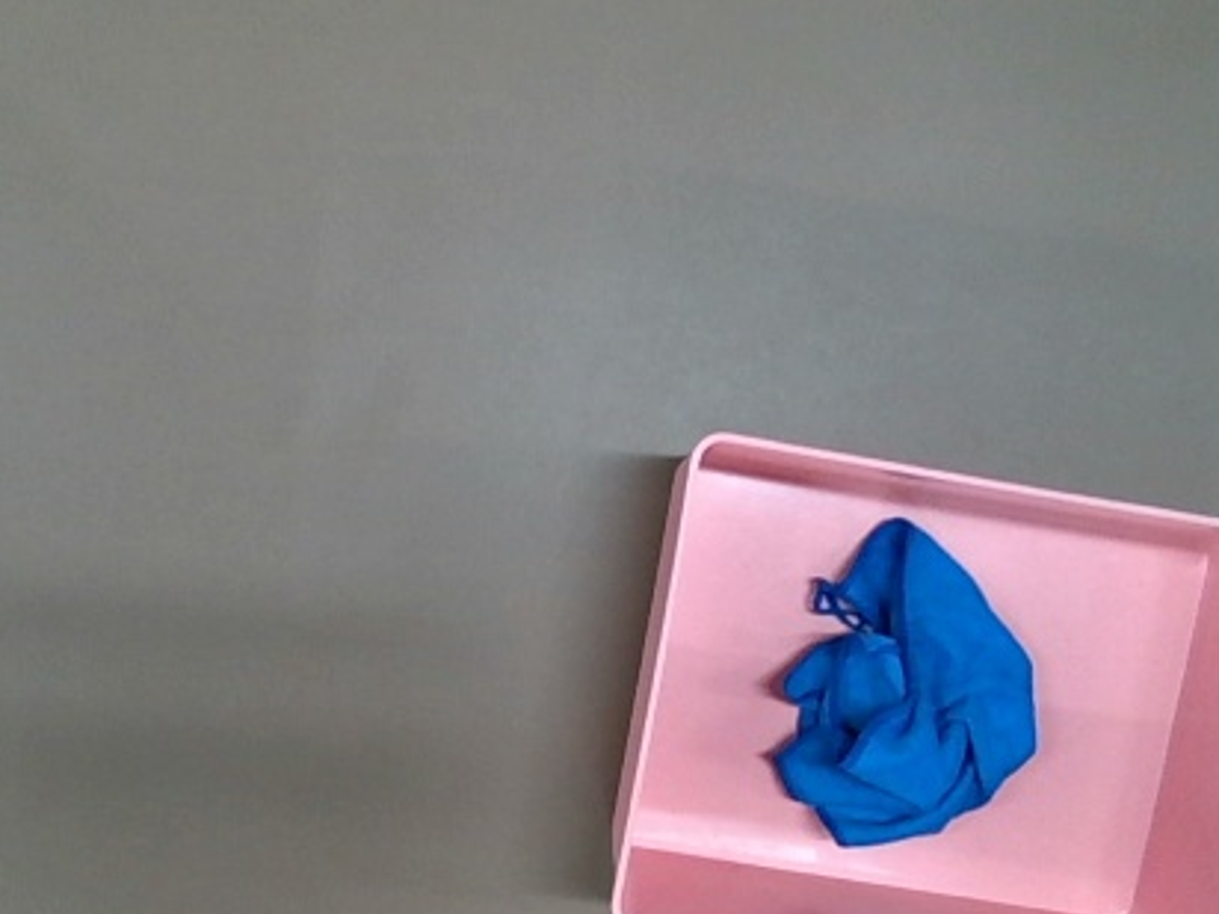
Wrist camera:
Side to side, the width of the blue cloth is about 14.4cm.
